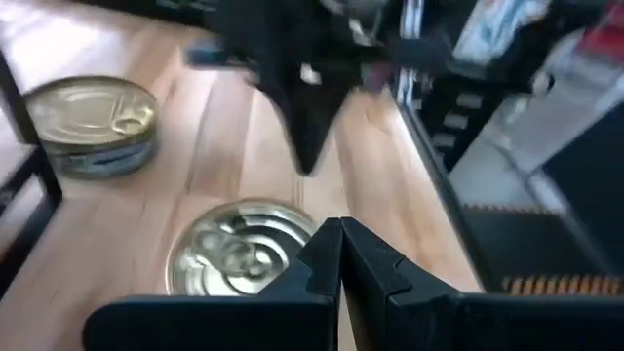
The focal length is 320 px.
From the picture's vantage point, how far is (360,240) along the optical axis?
85 millimetres

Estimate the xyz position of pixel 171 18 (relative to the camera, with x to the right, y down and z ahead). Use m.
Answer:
(-0.192, -0.215, 0.420)

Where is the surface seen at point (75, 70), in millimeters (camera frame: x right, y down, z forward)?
(-227, -102, 297)

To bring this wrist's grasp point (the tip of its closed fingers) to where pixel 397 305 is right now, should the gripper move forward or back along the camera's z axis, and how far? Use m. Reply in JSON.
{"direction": "back", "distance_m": 0.055}

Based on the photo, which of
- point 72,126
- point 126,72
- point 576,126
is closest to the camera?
point 72,126

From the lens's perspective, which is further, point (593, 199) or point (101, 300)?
point (593, 199)

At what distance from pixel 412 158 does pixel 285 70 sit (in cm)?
18.8

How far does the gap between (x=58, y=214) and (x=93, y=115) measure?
0.071m

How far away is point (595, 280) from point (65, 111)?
196.0cm

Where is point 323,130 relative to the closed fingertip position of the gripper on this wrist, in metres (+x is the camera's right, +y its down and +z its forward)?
(-0.003, -0.053, 0.118)

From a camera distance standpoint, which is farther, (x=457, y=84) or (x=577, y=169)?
(x=577, y=169)

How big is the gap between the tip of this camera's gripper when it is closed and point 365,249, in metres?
0.030

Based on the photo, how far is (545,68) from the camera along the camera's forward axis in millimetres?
510

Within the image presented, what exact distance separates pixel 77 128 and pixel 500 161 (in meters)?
2.250

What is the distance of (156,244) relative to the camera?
0.195 metres

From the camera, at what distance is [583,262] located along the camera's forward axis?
1.495 m

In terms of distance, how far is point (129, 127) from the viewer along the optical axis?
0.219 m

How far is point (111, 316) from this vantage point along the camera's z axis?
0.115ft

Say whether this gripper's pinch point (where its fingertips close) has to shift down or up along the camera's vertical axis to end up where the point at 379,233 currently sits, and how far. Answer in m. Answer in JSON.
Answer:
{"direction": "down", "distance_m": 0.024}

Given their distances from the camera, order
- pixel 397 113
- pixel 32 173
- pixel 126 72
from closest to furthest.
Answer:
1. pixel 32 173
2. pixel 126 72
3. pixel 397 113

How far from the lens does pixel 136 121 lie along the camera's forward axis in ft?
0.737

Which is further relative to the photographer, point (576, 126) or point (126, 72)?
point (576, 126)

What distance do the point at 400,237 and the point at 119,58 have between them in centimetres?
33.5

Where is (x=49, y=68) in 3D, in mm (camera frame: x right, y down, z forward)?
(-245, -101, 289)

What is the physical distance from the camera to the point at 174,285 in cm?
18.0

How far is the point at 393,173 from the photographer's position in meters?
0.305

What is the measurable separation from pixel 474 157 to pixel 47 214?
2.136m
